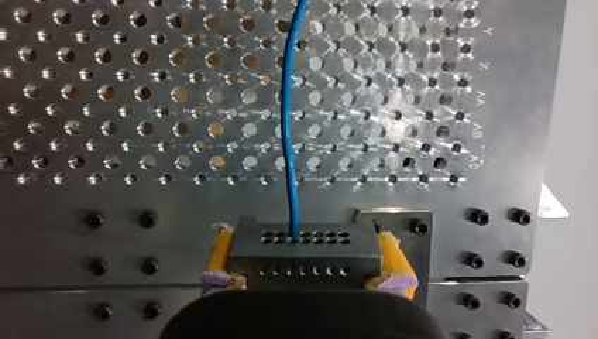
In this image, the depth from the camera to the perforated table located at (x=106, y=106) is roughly 24 cm.
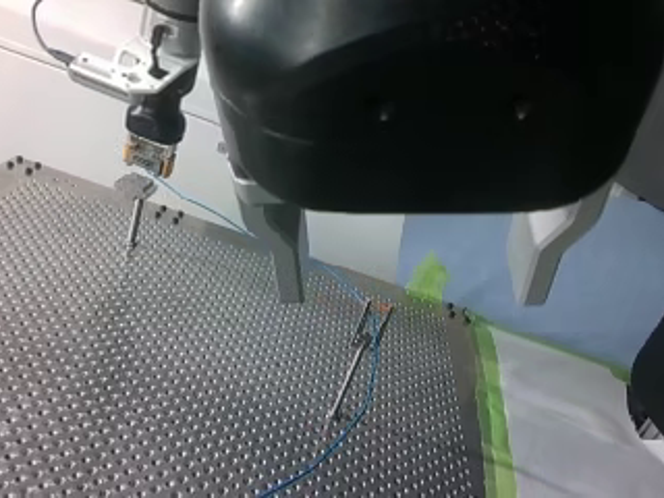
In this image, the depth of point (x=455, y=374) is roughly 93 cm.
